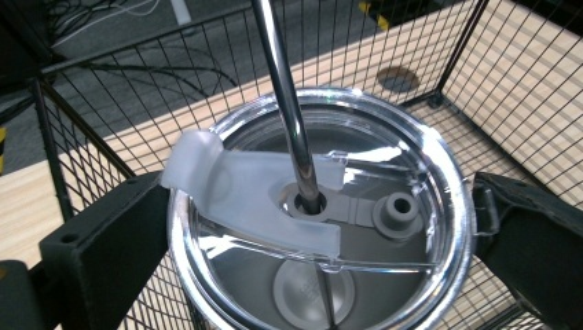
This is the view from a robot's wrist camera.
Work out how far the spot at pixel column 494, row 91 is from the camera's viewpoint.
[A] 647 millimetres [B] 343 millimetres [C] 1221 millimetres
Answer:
[B] 343 millimetres
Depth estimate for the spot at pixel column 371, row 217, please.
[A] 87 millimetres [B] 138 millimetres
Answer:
[A] 87 millimetres
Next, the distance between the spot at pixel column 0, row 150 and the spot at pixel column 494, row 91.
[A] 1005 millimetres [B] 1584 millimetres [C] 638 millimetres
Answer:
[B] 1584 millimetres
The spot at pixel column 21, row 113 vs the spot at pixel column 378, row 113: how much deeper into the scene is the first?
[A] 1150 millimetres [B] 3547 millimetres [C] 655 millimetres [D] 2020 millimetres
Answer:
[A] 1150 millimetres
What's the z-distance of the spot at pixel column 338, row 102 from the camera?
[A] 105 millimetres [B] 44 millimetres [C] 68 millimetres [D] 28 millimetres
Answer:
[A] 105 millimetres
